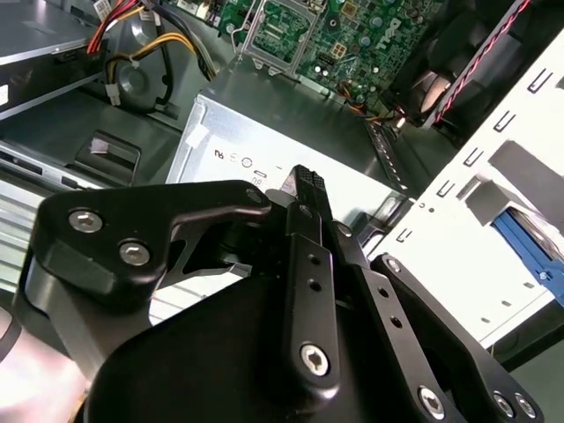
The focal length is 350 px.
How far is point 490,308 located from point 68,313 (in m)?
0.553

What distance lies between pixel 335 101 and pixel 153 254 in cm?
28.6

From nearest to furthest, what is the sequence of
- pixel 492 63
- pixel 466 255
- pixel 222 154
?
pixel 492 63 → pixel 222 154 → pixel 466 255

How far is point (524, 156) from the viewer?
0.329 m

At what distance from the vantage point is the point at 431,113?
0.619 feet

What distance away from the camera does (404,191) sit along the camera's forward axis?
8.61 inches

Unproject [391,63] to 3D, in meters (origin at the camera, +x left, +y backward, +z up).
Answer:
(-0.098, -0.306, 0.129)

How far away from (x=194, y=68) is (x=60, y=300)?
0.302 metres

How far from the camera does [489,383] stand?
79mm

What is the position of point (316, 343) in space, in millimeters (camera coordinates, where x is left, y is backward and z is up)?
(-7, -66, -25)

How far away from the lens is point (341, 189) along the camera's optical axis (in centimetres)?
21.7

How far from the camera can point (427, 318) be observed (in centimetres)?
9.9

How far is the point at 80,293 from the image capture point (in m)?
0.068

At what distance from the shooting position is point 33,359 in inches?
15.28

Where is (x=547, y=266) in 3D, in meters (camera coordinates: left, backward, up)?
(-0.221, -0.286, -0.047)

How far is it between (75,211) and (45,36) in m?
0.244

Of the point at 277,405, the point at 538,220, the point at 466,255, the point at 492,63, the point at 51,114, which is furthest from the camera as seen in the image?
the point at 466,255

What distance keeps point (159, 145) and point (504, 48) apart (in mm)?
268

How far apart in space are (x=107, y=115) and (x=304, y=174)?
0.239 metres

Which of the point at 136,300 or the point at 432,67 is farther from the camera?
the point at 432,67

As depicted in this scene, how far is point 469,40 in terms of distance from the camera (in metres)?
0.192

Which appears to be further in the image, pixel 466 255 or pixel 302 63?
pixel 466 255

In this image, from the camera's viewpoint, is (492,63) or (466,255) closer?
(492,63)
